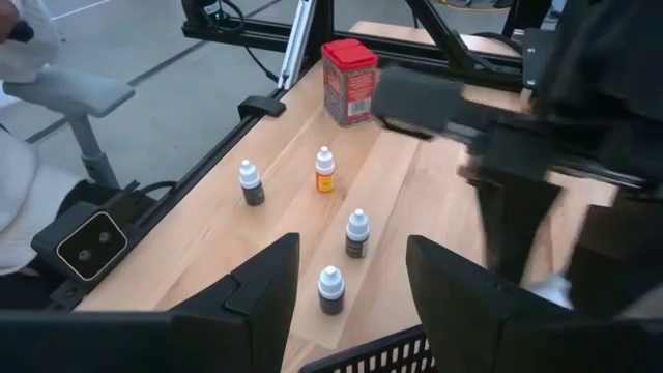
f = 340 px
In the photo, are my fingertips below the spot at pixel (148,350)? No.
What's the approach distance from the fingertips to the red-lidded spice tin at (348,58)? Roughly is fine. The red-lidded spice tin: 12 inches.
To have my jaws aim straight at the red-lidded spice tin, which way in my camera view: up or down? It has to go up to point at the red-lidded spice tin.
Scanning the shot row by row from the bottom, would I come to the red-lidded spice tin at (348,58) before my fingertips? No.
